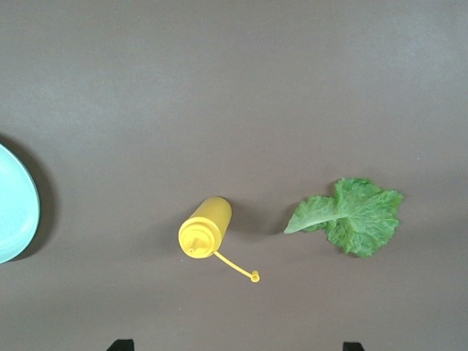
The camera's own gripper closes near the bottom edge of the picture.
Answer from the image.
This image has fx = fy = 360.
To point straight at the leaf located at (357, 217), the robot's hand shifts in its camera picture up.
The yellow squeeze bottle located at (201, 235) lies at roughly 0.377 m from the camera.
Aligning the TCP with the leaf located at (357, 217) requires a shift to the right.
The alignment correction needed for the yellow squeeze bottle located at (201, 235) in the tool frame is 0.055 m to the left and 0.019 m up.
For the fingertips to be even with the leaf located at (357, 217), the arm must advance 0.347 m.
